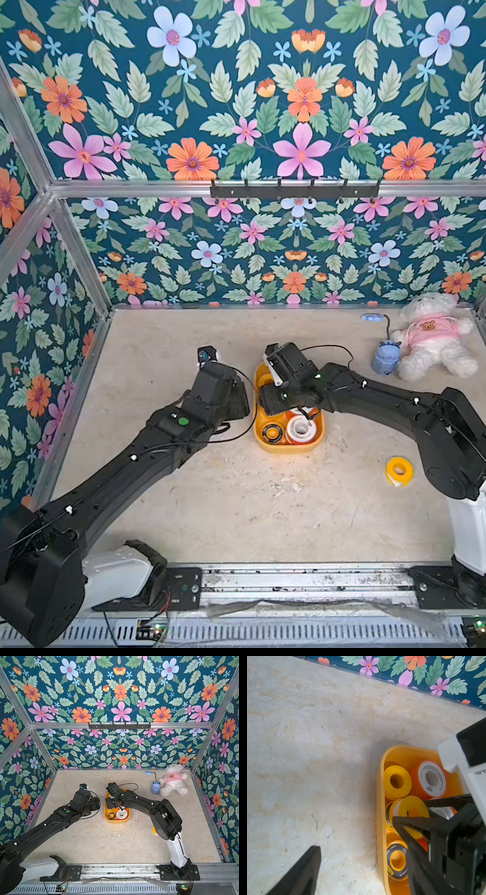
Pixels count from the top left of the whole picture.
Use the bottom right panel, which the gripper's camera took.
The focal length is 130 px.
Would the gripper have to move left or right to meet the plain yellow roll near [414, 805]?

right

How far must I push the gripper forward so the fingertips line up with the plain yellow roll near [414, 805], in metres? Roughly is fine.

0.10 metres

